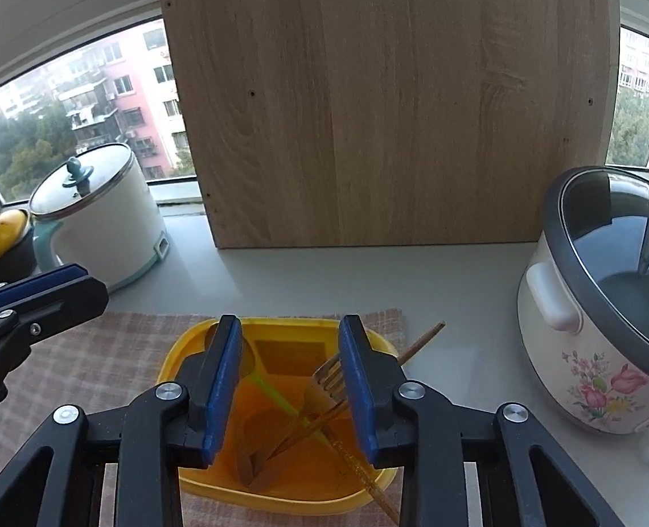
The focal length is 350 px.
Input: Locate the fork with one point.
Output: (326, 377)
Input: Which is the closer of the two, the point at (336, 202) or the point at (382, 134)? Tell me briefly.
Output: The point at (382, 134), I think.
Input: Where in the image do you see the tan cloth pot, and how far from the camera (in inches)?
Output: I can't answer that: there isn't a tan cloth pot in the photo.
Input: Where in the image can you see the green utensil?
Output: (269, 388)
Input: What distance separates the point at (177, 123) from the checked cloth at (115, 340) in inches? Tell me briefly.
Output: Looks like 13.5 in.
